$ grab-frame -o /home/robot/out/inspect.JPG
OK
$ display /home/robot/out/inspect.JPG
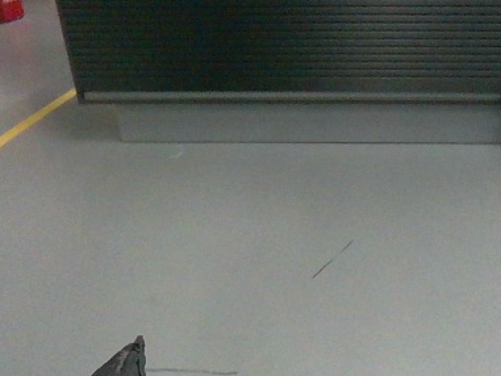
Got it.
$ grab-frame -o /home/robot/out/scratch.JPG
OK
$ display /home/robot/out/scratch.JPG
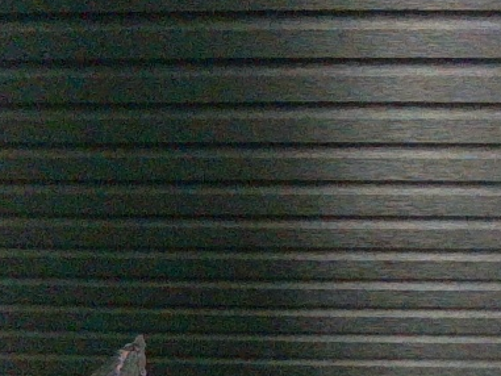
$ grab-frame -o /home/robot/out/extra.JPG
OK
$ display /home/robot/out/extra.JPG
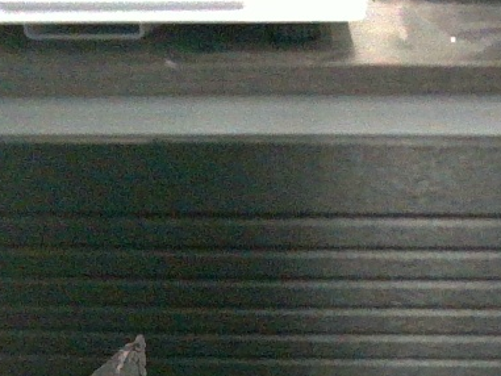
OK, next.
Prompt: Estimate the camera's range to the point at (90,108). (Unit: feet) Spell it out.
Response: one foot

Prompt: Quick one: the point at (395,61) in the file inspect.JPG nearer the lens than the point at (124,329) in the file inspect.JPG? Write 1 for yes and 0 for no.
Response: 0

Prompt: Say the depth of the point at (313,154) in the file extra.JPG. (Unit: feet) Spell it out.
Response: one foot

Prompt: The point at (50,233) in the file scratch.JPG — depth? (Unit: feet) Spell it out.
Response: one foot

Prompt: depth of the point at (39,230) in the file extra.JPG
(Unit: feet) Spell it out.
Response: one foot

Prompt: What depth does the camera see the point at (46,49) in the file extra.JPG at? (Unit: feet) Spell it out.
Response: one foot

